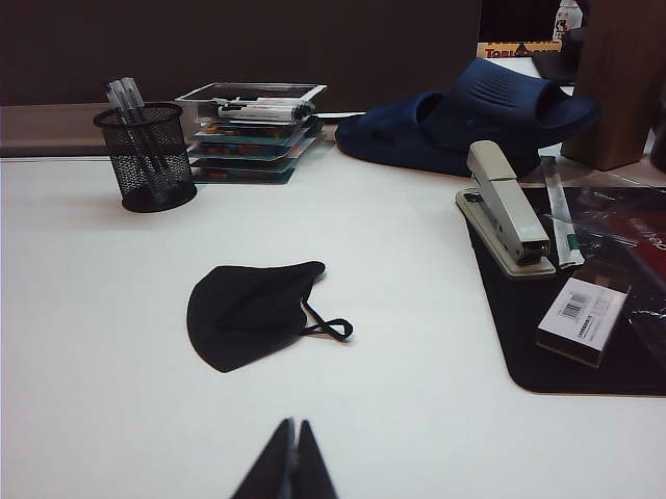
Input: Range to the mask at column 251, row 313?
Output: Estimated at 35.8cm.
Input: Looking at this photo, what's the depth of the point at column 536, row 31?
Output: That's 122.5cm.
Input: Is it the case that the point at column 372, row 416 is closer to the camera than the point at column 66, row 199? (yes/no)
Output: yes
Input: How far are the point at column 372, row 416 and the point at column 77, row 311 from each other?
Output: Roughly 25.2cm in a straight line.
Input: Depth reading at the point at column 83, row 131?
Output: Roughly 77.5cm.
